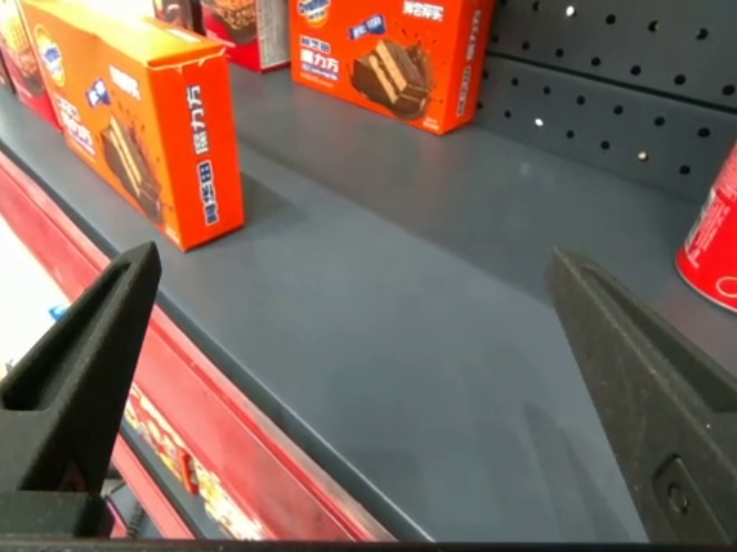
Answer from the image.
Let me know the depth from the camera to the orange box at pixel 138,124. About 25.1cm
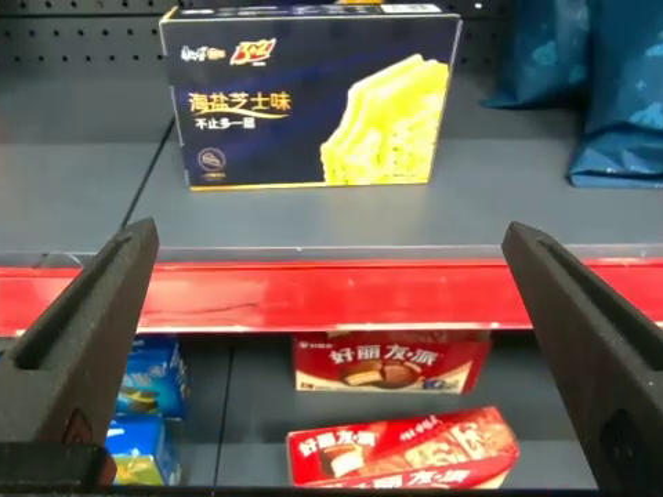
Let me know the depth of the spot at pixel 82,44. About 45.2cm
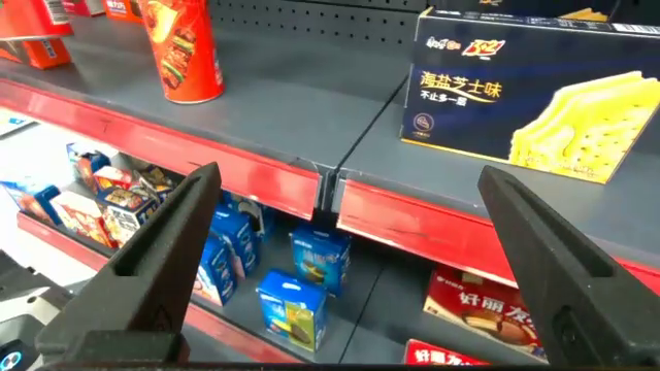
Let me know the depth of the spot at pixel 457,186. About 28.5cm
